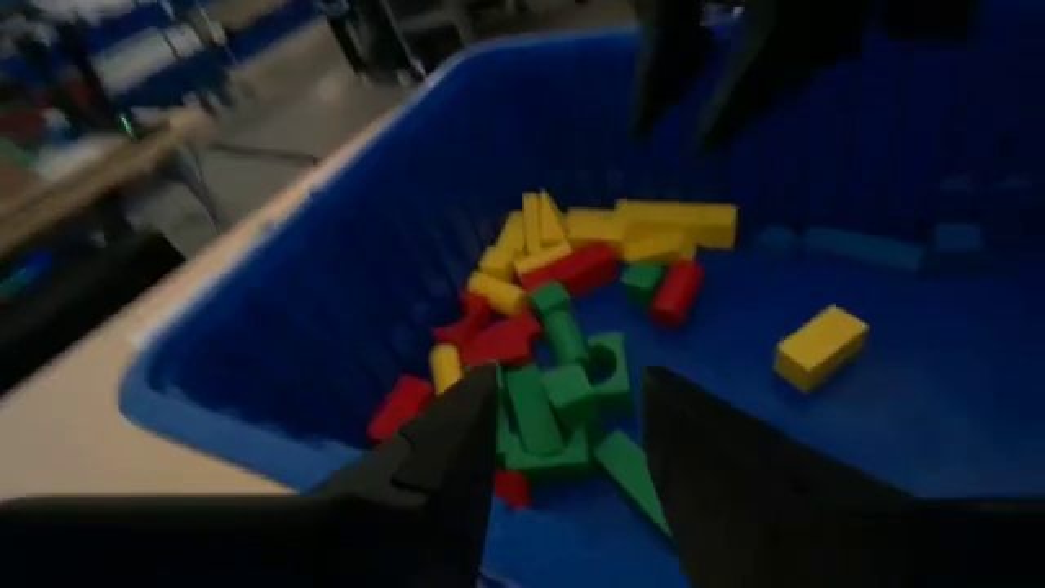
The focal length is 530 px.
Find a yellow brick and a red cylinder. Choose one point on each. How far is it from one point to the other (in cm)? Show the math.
Yellow brick: at (822, 345), depth: about 38.8 cm
Red cylinder: at (683, 280), depth: about 46.9 cm
Gap across the image: about 9.4 cm
Depth gap = 46.9 - 38.8 = 8.1 cm
Distance = sqrt(gap across the image^2 + depth gap^2) = sqrt(9.4^2 + 8.1^2) = 12.4 cm
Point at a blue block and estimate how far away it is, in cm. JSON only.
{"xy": [890, 253], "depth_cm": 42.7}
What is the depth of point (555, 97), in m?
0.509
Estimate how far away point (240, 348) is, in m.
0.369
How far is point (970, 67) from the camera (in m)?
0.321
